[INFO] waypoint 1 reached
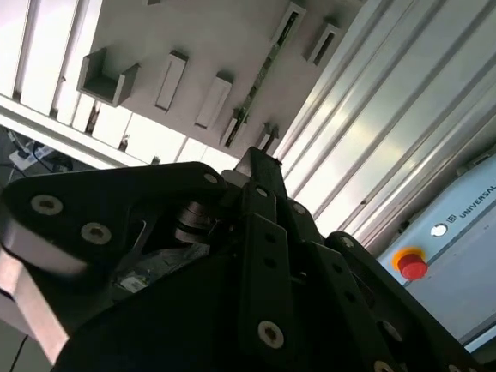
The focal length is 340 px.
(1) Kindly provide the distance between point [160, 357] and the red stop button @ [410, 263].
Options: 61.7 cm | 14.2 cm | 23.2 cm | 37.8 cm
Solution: 37.8 cm
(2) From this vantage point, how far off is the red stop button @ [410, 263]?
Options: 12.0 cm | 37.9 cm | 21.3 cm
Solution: 37.9 cm
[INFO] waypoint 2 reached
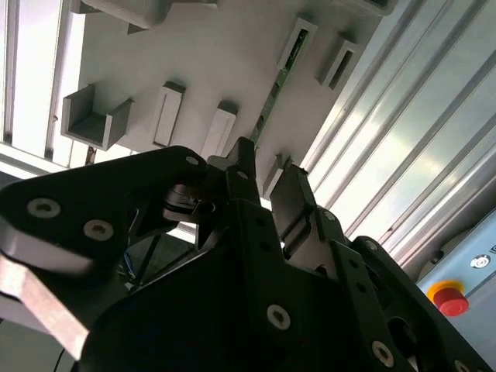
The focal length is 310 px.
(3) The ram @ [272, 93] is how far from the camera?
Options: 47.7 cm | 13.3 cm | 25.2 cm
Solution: 25.2 cm
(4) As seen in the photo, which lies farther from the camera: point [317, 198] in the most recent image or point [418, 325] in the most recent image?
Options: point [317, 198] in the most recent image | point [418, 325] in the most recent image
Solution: point [317, 198] in the most recent image
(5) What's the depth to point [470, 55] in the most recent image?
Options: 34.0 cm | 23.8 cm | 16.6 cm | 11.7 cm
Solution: 23.8 cm
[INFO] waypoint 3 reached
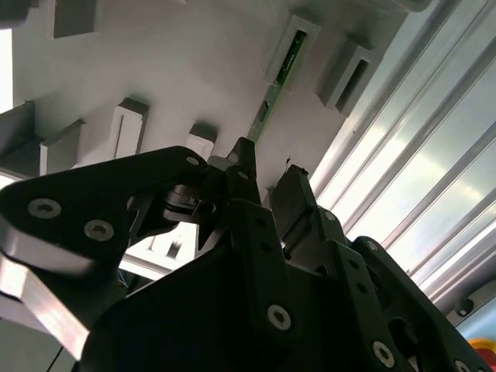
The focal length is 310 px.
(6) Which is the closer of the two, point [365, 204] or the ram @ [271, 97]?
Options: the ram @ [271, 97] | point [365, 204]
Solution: the ram @ [271, 97]
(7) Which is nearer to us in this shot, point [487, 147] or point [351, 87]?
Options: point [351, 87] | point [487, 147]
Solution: point [351, 87]
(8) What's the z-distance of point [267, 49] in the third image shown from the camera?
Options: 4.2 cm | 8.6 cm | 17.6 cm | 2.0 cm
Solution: 17.6 cm
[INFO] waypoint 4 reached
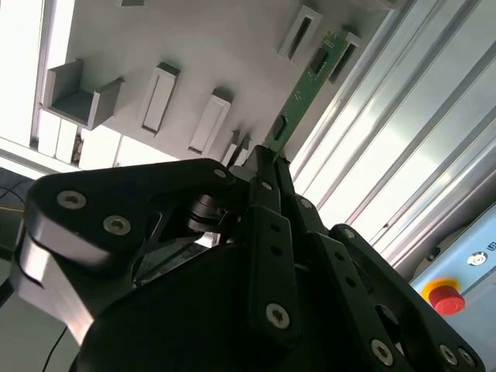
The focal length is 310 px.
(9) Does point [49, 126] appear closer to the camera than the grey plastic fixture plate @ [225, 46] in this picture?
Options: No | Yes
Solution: No
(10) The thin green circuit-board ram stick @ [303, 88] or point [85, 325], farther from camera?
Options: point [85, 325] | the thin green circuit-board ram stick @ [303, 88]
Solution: the thin green circuit-board ram stick @ [303, 88]
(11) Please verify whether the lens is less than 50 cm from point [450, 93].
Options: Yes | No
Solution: Yes
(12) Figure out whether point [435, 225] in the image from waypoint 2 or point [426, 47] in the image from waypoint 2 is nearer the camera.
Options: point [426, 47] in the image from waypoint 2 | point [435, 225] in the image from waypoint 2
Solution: point [426, 47] in the image from waypoint 2
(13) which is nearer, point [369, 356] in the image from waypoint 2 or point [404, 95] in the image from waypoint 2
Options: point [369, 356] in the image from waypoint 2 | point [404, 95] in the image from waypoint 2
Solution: point [369, 356] in the image from waypoint 2
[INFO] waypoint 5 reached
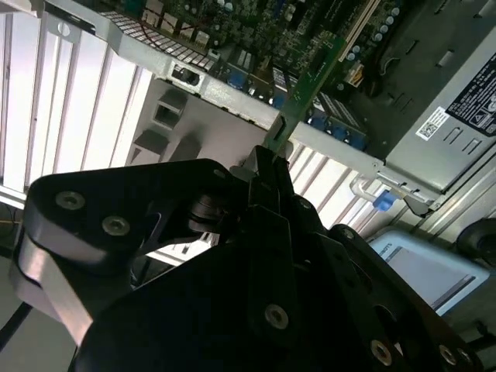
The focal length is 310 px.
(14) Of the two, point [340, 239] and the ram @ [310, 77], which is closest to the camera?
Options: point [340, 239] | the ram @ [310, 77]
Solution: point [340, 239]
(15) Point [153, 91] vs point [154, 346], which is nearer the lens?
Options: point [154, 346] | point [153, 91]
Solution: point [154, 346]
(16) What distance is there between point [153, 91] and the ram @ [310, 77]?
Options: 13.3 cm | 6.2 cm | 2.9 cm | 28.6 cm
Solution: 28.6 cm
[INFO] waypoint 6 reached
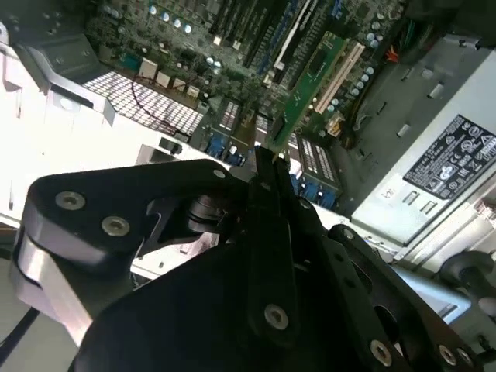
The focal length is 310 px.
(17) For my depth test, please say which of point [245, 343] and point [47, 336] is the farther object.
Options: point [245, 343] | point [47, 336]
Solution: point [47, 336]
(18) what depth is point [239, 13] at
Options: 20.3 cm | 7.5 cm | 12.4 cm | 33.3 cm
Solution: 33.3 cm
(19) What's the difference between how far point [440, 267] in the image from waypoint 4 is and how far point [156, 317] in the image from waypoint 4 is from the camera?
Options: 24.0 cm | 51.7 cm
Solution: 24.0 cm
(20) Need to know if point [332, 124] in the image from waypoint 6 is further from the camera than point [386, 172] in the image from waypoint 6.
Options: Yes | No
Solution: Yes
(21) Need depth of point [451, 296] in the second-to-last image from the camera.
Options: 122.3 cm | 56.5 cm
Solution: 56.5 cm
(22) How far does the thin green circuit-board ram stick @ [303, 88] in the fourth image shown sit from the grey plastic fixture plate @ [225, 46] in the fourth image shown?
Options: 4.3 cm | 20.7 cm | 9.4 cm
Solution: 9.4 cm
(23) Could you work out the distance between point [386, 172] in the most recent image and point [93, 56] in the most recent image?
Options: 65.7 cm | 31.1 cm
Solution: 31.1 cm
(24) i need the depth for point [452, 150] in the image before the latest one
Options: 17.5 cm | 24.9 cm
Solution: 24.9 cm
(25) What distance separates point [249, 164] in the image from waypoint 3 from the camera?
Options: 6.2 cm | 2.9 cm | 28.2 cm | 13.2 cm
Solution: 13.2 cm
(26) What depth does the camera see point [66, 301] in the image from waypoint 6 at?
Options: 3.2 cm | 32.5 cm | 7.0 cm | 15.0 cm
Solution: 7.0 cm
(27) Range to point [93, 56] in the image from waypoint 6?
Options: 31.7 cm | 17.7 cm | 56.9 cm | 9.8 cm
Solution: 31.7 cm
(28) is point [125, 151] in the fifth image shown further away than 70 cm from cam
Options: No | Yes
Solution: No
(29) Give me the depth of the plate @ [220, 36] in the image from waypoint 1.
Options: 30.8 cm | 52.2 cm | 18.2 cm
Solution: 30.8 cm
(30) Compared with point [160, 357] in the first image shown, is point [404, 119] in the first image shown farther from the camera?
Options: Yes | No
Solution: Yes
